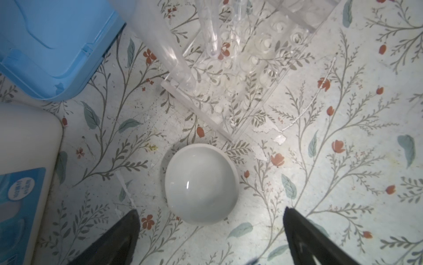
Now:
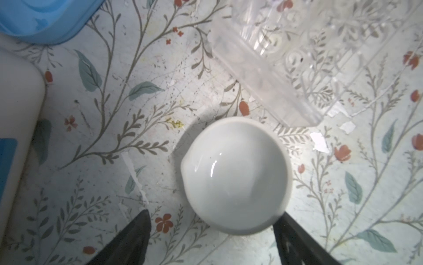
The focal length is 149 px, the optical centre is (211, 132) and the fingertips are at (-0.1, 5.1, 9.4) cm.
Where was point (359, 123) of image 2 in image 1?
[288, 136]
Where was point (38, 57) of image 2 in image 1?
[57, 108]
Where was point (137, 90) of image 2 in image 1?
[124, 125]
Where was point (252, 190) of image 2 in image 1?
[211, 195]
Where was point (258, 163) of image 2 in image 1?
[214, 175]
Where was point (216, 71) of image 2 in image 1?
[178, 107]
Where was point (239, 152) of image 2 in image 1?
[200, 168]
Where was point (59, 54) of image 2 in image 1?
[71, 105]
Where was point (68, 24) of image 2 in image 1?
[76, 86]
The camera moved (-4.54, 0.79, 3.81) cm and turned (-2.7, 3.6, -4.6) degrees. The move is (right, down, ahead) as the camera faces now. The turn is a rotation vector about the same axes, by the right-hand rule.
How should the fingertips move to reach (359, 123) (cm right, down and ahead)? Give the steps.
Same point in image 1: (288, 136)
Lens distortion: small
With the camera's turn undone = (288, 136) rotated by (2.7, -3.6, 4.6) degrees = (276, 135)
Parallax in x = 276 - 359 = -83 px
Pixels from centre = 276 - 211 = 65 px
Depth = (focal length * move right - pixels from centre * move ahead) / parallax = (149 * (-4.54) - 65 * 3.81) / (-83) = (-676.46 - 247.65) / (-83) = -924.11 / (-83) = 11.1 cm
Right of the camera = (x - centre x) * depth / focal length = (359 - 211) * 11.1 / 149 = 11.0 cm
Down from the camera = (y - centre y) * depth / focal length = (123 - 132) * 11.1 / 149 = -0.7 cm
From the fingertips = (right, down, depth) - fingertips = (11.0, -0.7, 11.1) - (-0.1, 5.1, 9.4) = (11.1, -5.8, 1.7) cm
Between the fingers? no
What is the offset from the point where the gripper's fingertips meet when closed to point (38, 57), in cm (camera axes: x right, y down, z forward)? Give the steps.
Same point in image 1: (57, 108)
Lens distortion: small
With the camera's turn undone = (57, 108) rotated by (2.7, -3.6, 4.6) degrees = (37, 85)
Parallax in y = 85 - 57 = 28 px
Pixels from centre = 85 - 132 = -47 px
Depth = (focal length * move down - pixels from centre * move ahead) / parallax = (149 * 0.79 - (-47) * 3.81) / 28 = (117.71 - (-179.07)) / 28 = 296.78 / 28 = 10.6 cm
Right of the camera ≈ -12.4 cm
Down from the camera ≈ -5.0 cm
From the fingertips = (right, down, depth) - fingertips = (-12.4, -5.0, 10.6) - (-0.1, 5.1, 9.4) = (-12.3, -10.1, 1.2) cm
Between the fingers? no
